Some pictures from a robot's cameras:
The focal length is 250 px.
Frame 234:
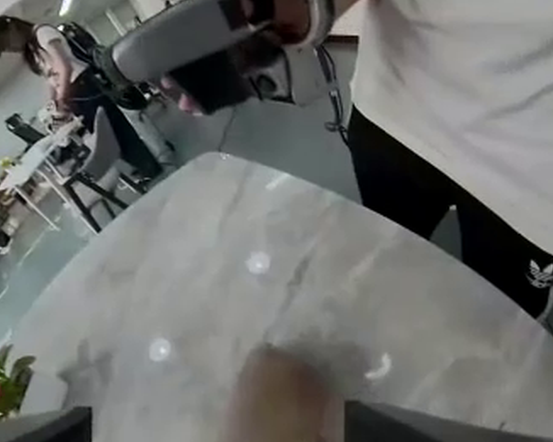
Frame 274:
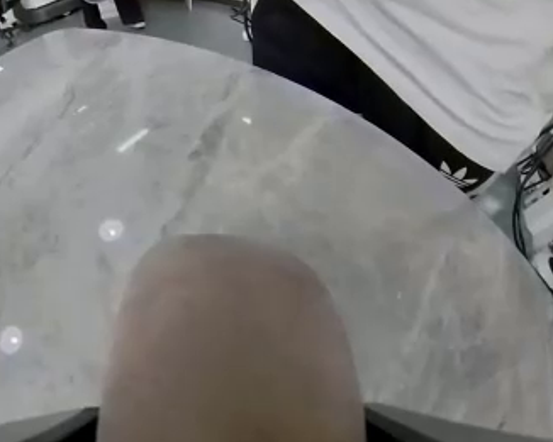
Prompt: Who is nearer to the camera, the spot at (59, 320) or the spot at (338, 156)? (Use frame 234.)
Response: spot at (59, 320)

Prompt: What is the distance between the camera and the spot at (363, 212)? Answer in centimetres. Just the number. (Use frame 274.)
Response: 16.4

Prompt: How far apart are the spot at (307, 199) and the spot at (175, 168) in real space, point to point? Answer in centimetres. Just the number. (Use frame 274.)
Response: 7.8

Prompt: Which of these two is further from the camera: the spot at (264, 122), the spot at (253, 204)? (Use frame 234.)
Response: spot at (264, 122)

